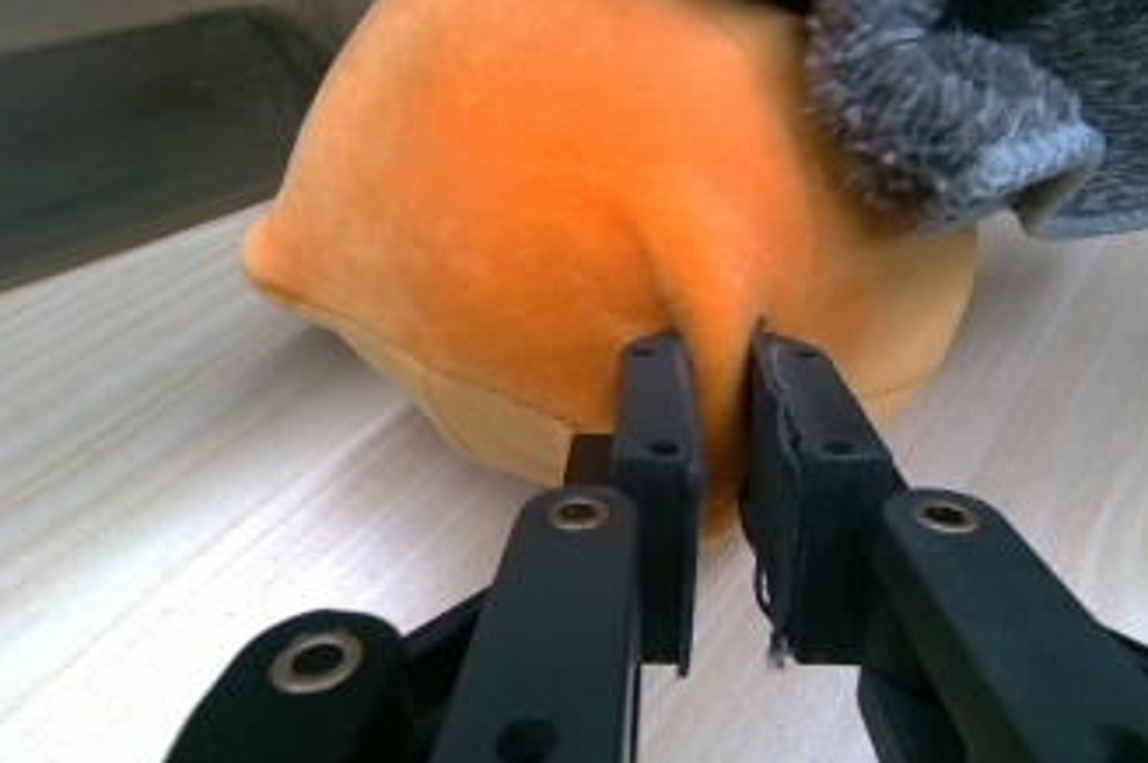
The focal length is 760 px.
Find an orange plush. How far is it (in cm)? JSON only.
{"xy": [565, 190], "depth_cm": 11.1}
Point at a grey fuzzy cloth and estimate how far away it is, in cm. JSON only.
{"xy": [1100, 71], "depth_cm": 17.4}
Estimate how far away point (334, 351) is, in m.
0.198
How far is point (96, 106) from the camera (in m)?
0.252
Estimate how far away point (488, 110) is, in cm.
11.2
